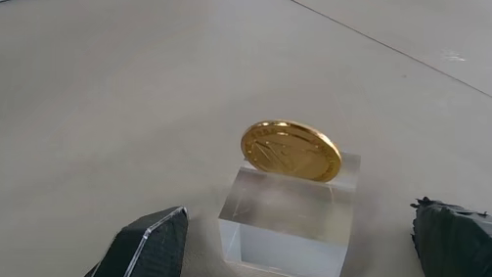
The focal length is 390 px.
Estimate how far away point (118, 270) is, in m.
0.066
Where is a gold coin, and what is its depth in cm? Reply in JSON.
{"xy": [291, 150], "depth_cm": 10.1}
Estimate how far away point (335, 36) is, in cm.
18.8
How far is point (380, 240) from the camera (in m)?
0.108
